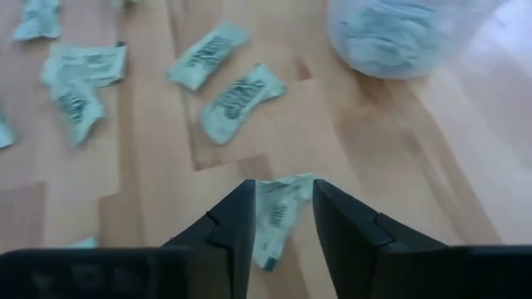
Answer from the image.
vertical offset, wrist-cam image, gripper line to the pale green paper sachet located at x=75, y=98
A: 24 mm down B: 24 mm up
B: 24 mm up
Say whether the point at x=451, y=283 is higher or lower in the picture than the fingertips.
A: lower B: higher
A: lower
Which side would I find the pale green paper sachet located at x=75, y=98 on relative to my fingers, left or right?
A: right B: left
B: left
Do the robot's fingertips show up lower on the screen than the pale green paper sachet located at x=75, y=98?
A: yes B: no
A: yes
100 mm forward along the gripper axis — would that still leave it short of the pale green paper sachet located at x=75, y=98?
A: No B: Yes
A: No
